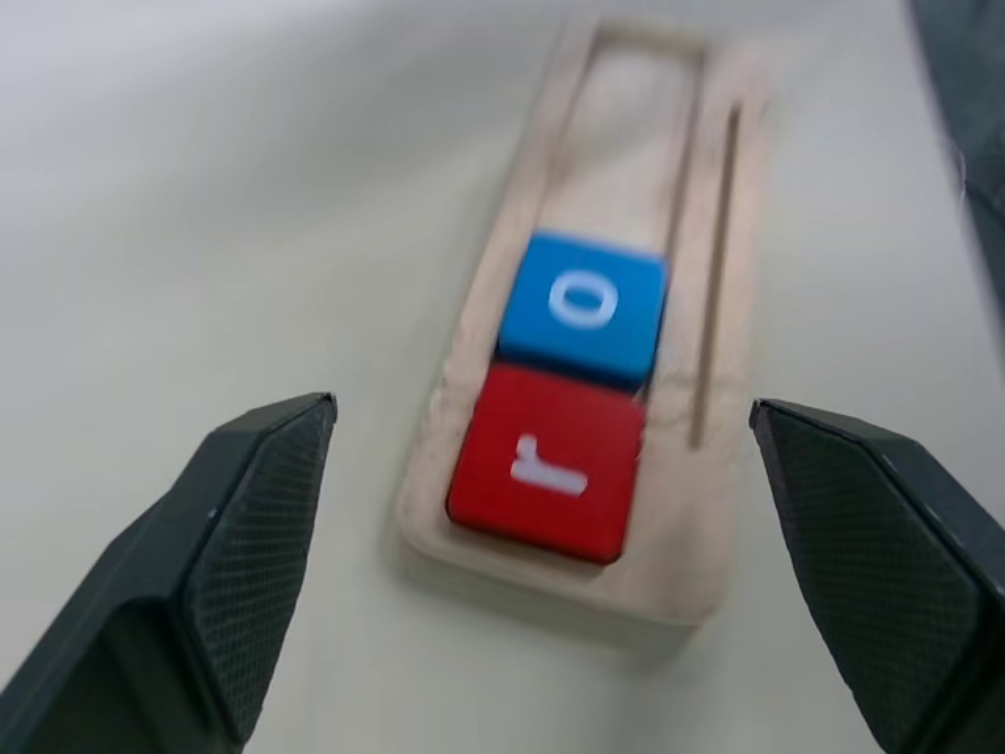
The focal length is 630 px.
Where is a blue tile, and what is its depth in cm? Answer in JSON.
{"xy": [584, 307], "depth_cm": 12.0}
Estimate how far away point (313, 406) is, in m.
0.10
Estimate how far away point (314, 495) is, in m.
0.10
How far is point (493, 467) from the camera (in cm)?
10.5
